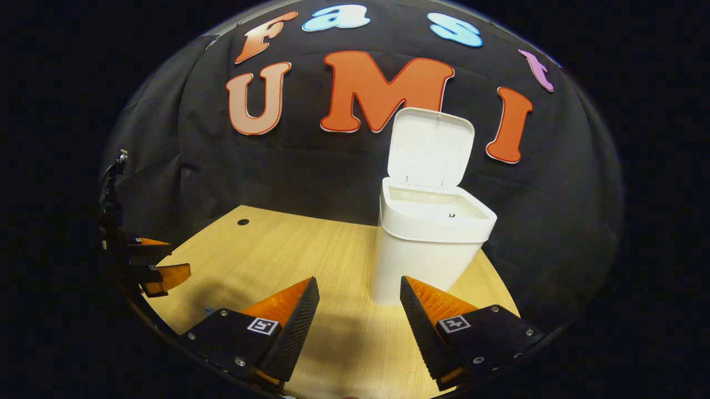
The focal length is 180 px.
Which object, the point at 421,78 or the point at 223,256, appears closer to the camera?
the point at 421,78

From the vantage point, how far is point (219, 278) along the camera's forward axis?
12.37 inches

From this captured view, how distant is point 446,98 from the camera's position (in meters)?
0.340

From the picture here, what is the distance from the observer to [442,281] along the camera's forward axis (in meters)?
0.264

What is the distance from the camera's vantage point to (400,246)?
232mm

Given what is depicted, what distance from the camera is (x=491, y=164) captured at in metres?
0.412

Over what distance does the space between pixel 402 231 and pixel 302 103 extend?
465mm

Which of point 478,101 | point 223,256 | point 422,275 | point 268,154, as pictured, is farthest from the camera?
point 268,154

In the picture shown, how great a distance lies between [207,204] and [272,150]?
41.2 cm

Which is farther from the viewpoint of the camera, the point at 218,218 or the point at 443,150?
the point at 218,218

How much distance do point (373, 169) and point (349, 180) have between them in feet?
0.279

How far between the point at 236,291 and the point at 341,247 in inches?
13.15

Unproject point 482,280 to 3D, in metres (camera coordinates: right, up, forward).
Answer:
(0.385, -0.263, 0.388)

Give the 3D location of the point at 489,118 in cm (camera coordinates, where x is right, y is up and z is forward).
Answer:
(37.8, 27.4, 33.7)

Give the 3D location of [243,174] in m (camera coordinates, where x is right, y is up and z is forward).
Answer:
(-0.423, 0.126, 0.557)

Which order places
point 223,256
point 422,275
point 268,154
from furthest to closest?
1. point 268,154
2. point 223,256
3. point 422,275

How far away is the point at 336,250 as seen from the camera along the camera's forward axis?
0.494 meters

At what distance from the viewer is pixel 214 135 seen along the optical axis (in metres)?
0.449

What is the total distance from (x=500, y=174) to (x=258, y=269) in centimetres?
77.8

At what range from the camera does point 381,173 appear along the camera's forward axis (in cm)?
50.6

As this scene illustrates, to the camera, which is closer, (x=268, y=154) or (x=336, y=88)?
(x=336, y=88)

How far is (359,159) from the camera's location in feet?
1.620

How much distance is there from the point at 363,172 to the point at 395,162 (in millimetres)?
142
